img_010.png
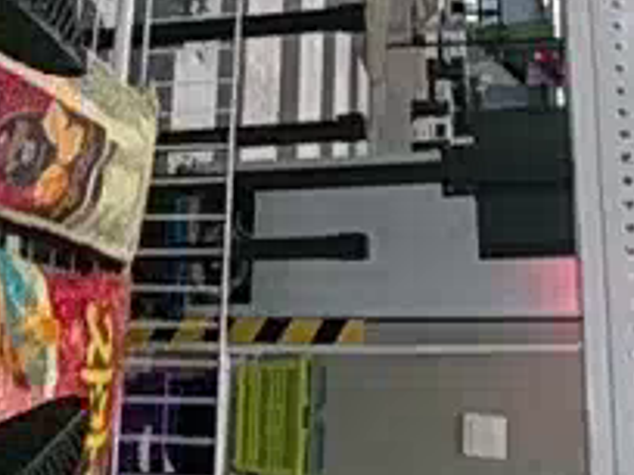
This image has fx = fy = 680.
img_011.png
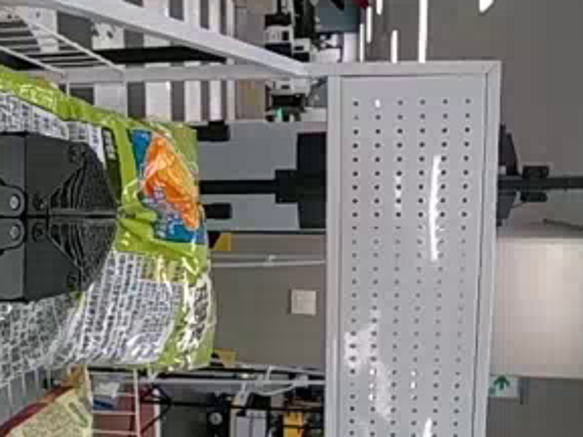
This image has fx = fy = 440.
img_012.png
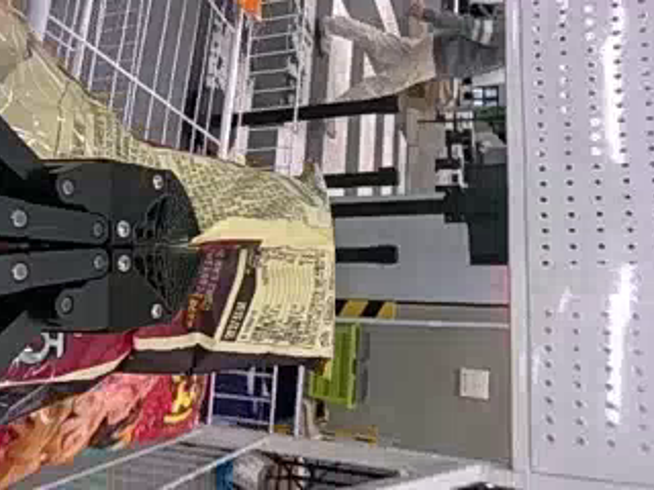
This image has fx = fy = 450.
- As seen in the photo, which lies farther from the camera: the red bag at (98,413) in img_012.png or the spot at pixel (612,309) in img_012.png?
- The spot at pixel (612,309) in img_012.png.
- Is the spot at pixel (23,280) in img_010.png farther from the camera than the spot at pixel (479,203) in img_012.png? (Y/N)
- N.
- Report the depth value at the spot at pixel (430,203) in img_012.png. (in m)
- 1.39 m.
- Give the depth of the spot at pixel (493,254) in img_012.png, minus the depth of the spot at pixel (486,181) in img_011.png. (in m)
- 0.90 m.
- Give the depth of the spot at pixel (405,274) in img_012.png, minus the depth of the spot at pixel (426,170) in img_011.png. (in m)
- 1.66 m.
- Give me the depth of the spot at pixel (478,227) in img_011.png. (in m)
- 0.53 m.
